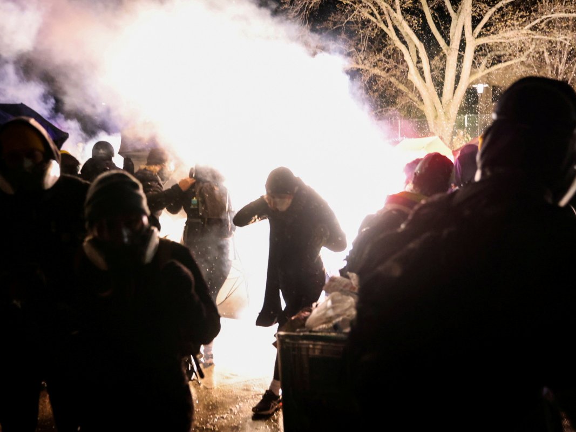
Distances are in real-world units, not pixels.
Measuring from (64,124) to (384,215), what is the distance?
1870cm

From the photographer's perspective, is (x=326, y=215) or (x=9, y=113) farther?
(x=9, y=113)

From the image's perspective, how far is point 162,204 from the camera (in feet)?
18.7

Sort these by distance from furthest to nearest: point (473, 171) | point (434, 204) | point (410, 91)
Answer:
1. point (410, 91)
2. point (473, 171)
3. point (434, 204)

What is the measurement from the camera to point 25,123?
3016 mm

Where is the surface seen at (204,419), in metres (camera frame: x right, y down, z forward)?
(-0.73, 1.78, 4.40)

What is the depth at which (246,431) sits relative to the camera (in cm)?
418

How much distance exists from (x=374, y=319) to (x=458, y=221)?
0.41 meters

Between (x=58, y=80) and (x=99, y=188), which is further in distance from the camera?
(x=58, y=80)

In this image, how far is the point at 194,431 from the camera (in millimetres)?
4176

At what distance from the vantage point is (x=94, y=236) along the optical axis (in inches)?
92.9

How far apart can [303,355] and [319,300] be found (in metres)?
2.00

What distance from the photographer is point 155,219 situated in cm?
444

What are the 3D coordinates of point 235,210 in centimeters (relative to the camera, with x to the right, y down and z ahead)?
(-66, -7, 632)

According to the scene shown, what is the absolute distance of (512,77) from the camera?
111 ft

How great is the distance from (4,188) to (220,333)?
4264 millimetres

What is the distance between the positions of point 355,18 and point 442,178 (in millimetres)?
19821

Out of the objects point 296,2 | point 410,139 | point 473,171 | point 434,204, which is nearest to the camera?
point 434,204

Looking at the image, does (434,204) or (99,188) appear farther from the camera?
(99,188)

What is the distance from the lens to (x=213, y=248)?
19.3ft

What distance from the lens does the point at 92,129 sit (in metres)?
21.4

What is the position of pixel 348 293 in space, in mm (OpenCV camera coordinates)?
(376, 481, 3108)

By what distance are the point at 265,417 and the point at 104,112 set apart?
9.84 meters
